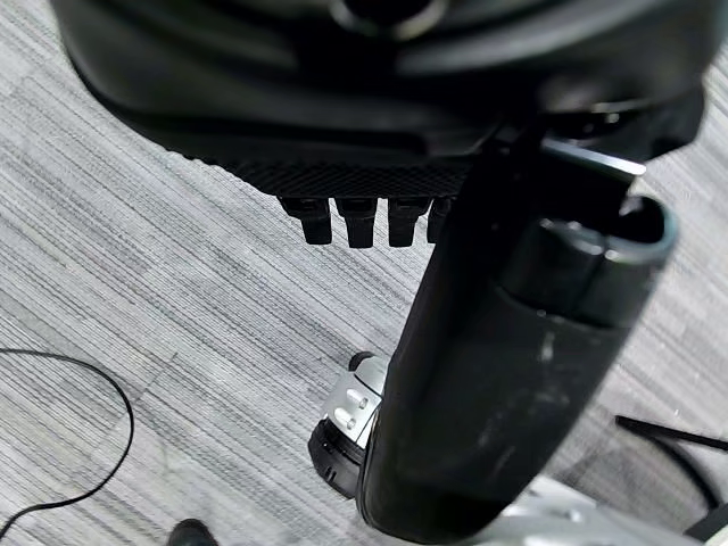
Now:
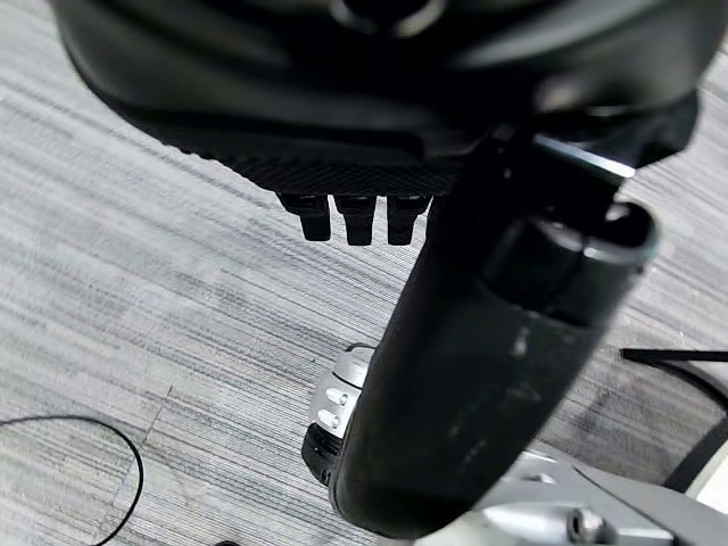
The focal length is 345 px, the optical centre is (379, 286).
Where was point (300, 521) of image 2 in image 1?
[271, 515]
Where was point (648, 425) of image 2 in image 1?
[627, 496]
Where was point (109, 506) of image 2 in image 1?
[86, 458]
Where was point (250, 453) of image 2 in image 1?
[238, 436]
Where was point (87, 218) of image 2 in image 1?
[132, 169]
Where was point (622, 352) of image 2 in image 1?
[617, 418]
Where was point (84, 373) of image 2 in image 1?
[93, 320]
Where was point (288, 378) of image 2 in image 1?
[292, 371]
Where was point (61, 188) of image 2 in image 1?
[114, 133]
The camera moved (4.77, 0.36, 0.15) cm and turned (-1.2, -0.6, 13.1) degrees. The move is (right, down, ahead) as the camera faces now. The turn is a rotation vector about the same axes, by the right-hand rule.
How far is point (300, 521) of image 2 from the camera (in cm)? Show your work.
In image 1: (271, 515)
Lens distortion: small
With the camera's turn undone = (271, 515) rotated by (1.2, 0.6, -13.1) degrees = (329, 522)
Disparity in x = 329 - 300 = 29 px
Pixels from centre = 329 - 379 = -50 px
Depth = (focal length · move right - pixels from centre · move ahead) / disparity = (345 · 4.77 - (-50) · 0.15) / 29 = (1645.65 - (-7.5)) / 29 = 1653.15 / 29 = 57.0 cm
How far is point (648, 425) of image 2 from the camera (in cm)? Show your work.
In image 1: (627, 496)
Lens distortion: small
With the camera's turn undone = (627, 496) rotated by (1.2, 0.6, -13.1) degrees = (670, 426)
Disparity in x = 670 - 648 = 22 px
Pixels from centre = 670 - 379 = 291 px
Depth = (focal length · move right - pixels from centre · move ahead) / disparity = (345 · 4.77 - 291 · 0.15) / 22 = (1645.65 - 43.65) / 22 = 1602 / 22 = 72.8 cm
